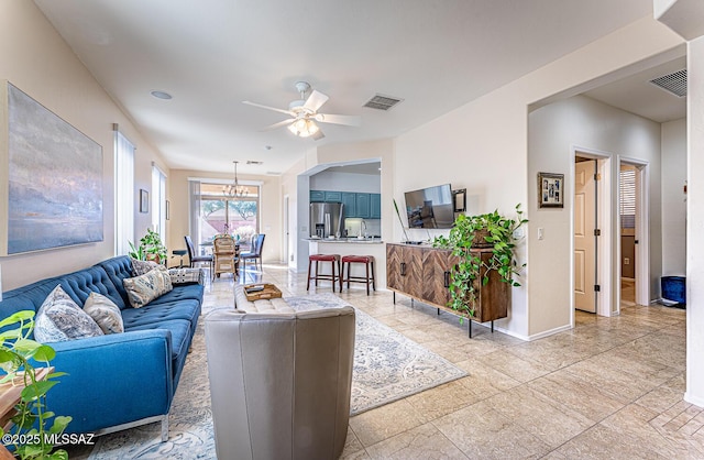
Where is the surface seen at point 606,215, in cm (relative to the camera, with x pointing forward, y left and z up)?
(406, -341, 20)

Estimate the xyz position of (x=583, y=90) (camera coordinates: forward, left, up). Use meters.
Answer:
(2.87, -2.19, 1.32)

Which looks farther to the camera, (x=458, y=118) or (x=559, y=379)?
(x=458, y=118)

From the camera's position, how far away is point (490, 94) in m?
3.57

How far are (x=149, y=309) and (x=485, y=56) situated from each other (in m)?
3.92

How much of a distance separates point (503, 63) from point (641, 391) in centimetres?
298

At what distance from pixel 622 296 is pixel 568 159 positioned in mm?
3069

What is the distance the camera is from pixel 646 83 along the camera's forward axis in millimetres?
3355

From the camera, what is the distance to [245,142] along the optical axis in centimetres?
580

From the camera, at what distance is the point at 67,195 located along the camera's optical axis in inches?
97.3

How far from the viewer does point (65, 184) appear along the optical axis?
2.44 metres

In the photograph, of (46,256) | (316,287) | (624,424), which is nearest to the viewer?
(624,424)

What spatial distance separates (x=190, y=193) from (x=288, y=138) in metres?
4.83

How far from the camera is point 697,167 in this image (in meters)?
2.08

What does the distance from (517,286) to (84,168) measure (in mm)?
4415

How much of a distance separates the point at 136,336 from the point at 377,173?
7529 millimetres

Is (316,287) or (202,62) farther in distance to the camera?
(316,287)

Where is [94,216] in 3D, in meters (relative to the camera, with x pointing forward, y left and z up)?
(2.99, 2.54, 0.14)

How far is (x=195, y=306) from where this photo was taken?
9.70 ft

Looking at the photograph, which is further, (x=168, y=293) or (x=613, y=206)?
(x=613, y=206)

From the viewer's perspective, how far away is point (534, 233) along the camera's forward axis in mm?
3258

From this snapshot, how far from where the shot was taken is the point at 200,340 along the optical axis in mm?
3266

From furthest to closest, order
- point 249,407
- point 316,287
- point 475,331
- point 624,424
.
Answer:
point 316,287 → point 475,331 → point 624,424 → point 249,407
